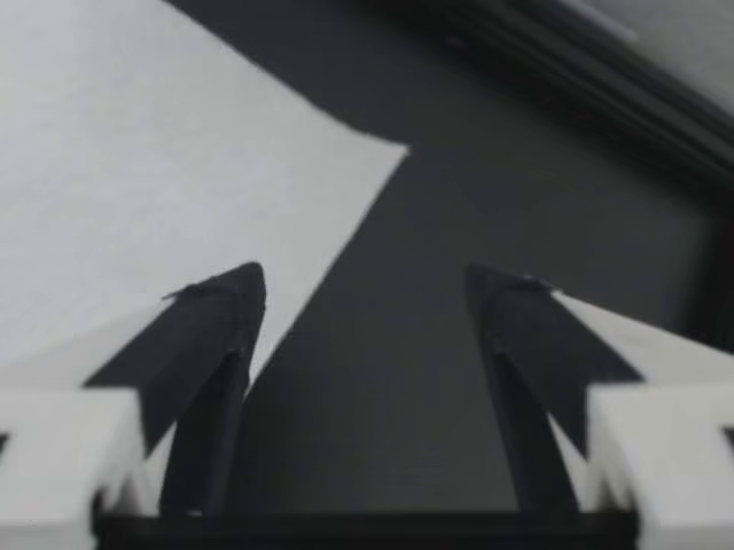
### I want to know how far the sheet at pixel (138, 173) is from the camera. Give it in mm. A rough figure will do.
242 mm

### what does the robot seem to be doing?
it looks like it may be reaching to grab the edge of a white sheet, though it's hard to be sure.

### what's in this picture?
a gripper with two dark-tipped fingers is open over a dark surface, with a flat white sheet of something like paper or cloth on the left.

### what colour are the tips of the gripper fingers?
dark grey or black

